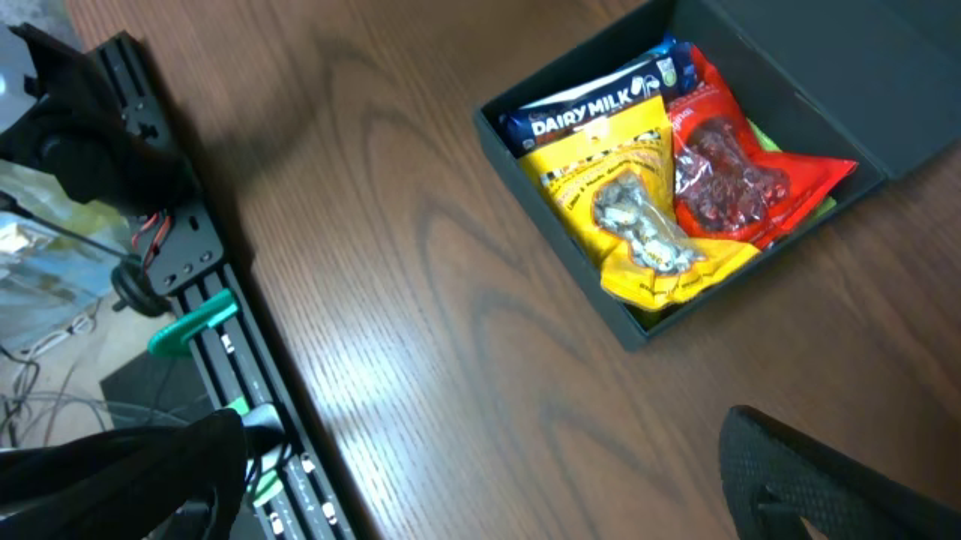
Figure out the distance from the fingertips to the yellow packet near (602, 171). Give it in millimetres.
Looks like 258mm.
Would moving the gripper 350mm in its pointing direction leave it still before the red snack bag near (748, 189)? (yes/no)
No
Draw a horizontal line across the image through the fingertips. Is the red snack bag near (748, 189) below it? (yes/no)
No.
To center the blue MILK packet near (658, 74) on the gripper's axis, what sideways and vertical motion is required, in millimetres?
Translate 127mm to the right and 54mm up.
